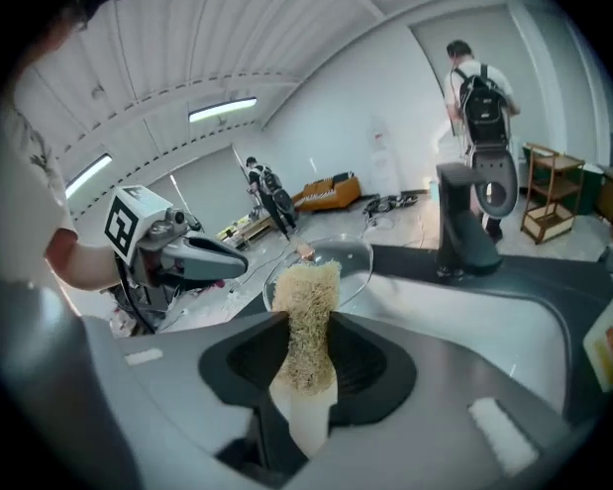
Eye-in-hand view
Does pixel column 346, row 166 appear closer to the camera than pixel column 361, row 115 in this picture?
No
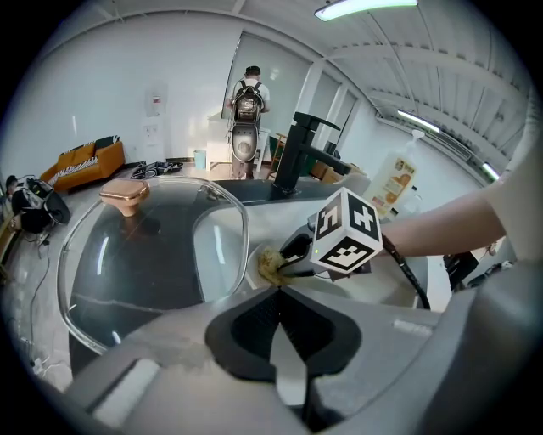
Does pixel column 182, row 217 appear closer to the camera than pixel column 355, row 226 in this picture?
No
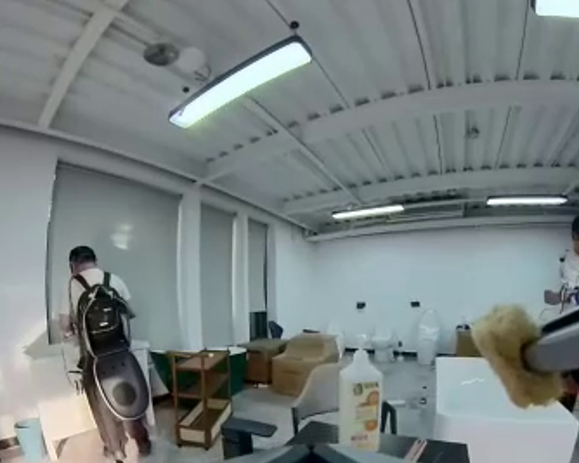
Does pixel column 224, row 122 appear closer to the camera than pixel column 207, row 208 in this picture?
Yes
